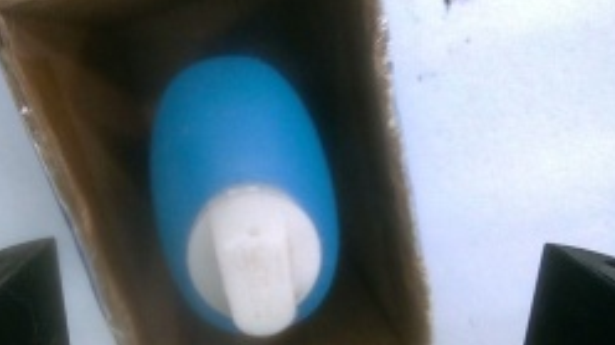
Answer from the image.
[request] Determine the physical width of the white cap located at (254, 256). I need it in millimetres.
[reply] approximately 33 mm
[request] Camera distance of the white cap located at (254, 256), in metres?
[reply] approximately 0.13 m
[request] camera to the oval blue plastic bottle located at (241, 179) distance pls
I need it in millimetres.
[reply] approximately 134 mm
